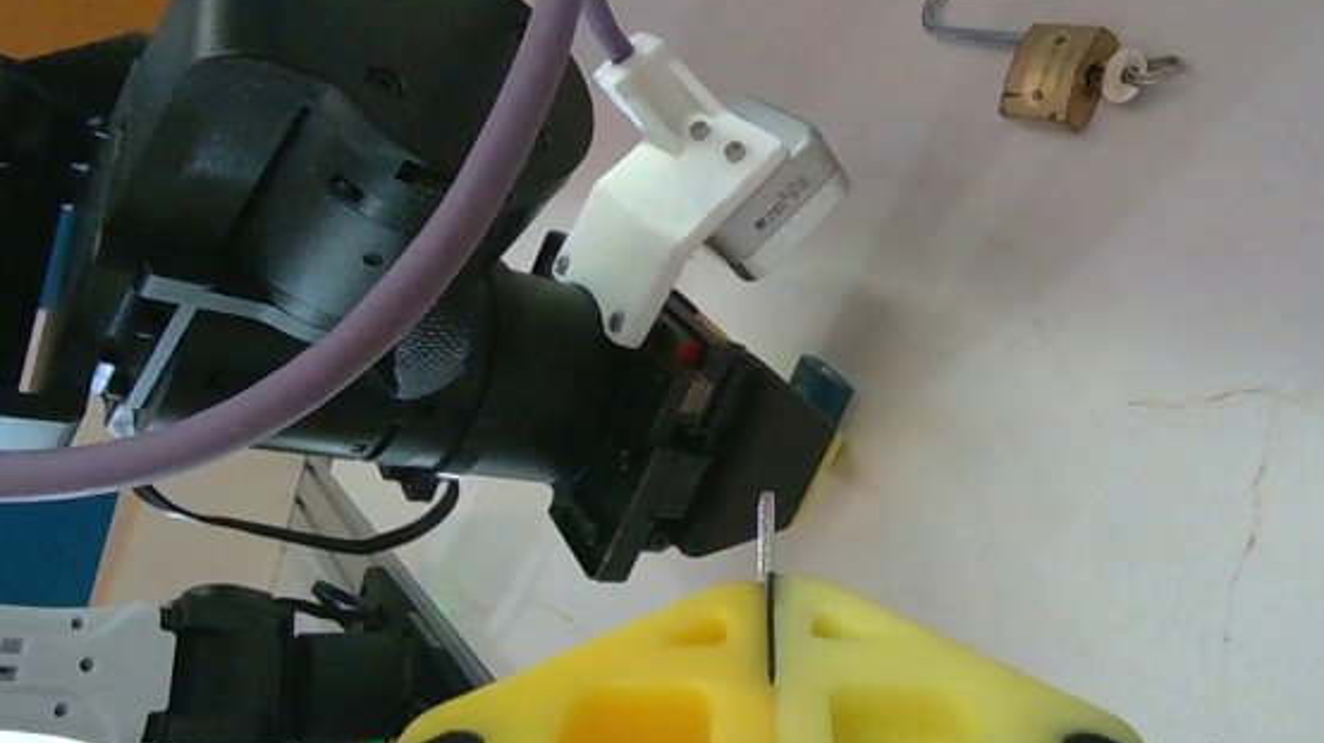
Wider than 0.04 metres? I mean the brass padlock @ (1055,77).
no
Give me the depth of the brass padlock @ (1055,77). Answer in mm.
270 millimetres
